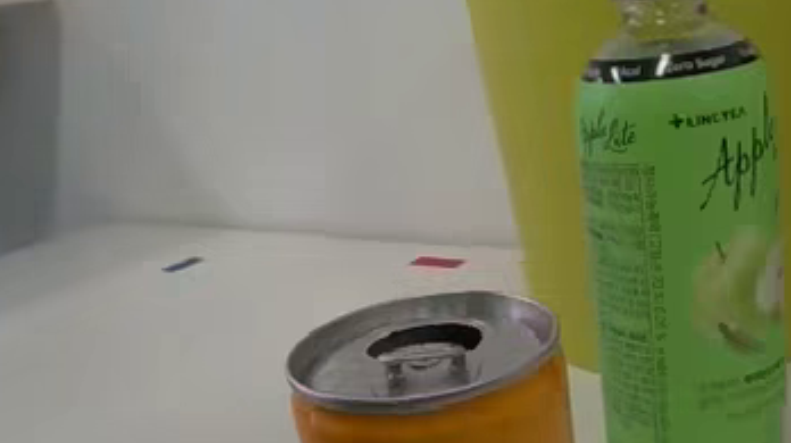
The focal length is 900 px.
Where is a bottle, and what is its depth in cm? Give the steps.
Position in the image: (678, 153)
Opposite edges: (589, 234), (777, 223)
Size in pixels = √((777 - 589)² + (234 - 223)²) = 188 px
Physical size ≈ 5.8 cm
Depth = focal length × physical size / size in pixels = 900 × 5.8 / 188 = 27.8 cm
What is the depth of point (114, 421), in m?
0.483
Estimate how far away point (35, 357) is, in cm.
60.3
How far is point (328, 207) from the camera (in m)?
0.760
